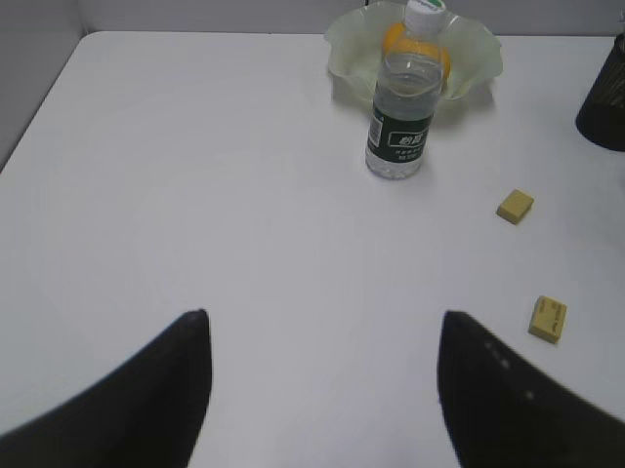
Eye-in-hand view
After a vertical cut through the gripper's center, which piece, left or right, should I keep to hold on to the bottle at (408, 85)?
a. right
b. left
a
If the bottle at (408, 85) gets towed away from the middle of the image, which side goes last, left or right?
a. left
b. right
a
